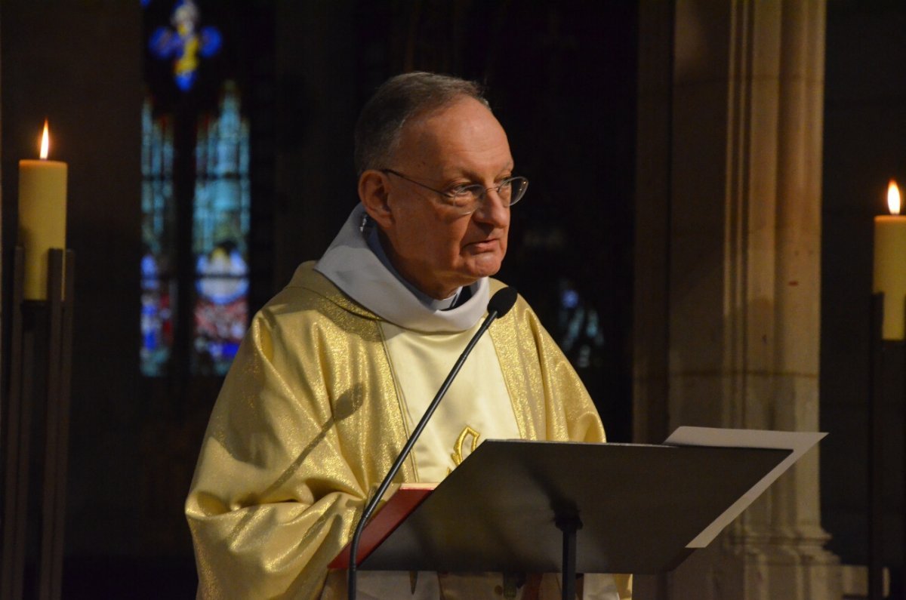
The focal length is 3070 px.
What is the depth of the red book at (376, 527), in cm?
494.9
